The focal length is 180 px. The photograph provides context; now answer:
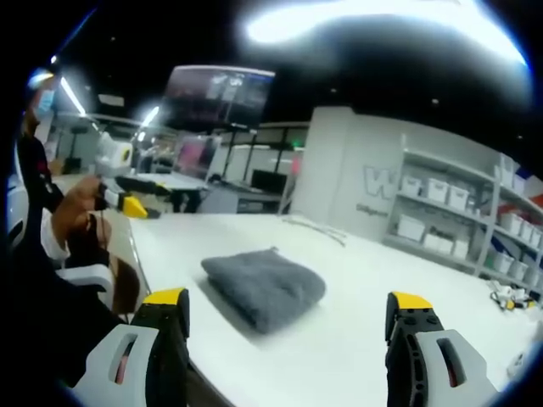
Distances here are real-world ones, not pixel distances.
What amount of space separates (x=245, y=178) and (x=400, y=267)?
177.57 inches

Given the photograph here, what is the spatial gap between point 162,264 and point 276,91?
3.82 m

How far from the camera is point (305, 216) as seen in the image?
10.097 feet

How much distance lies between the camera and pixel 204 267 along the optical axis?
1.003ft

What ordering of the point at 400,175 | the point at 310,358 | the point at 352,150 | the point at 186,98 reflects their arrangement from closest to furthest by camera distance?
the point at 310,358 < the point at 186,98 < the point at 400,175 < the point at 352,150

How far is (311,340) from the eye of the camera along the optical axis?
22.9cm

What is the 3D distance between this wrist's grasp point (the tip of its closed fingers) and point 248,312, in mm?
142

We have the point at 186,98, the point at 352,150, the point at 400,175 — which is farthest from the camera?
the point at 352,150

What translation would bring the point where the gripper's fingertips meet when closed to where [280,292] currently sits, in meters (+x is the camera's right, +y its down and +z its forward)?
(-0.015, 0.076, 0.143)

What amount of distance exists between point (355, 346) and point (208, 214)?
79.3 cm

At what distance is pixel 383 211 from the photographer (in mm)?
2495

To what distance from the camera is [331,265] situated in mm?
568

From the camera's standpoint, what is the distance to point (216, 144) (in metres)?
0.77

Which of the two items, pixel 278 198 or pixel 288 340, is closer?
pixel 288 340

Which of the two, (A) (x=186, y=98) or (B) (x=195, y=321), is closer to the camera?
(B) (x=195, y=321)

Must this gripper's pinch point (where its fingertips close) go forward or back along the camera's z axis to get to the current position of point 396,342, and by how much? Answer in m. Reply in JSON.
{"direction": "back", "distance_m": 0.077}

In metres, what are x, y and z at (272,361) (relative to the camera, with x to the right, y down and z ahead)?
(-0.013, 0.197, 0.176)

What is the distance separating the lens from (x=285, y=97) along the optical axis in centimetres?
327.0

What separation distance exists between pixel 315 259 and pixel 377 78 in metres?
2.75

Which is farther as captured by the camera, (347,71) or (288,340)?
(347,71)

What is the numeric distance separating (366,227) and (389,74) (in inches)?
94.37

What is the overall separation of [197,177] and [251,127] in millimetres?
352

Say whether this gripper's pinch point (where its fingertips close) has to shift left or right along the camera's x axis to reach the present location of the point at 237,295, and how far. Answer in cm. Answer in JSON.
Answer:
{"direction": "left", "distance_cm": 7.9}

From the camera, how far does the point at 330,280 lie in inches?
18.10

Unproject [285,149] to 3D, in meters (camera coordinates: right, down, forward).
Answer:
(0.070, -1.463, 4.099)

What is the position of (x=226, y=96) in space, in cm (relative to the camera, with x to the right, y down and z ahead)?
(-27.6, -56.5, 72.2)

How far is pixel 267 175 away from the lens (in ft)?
12.21
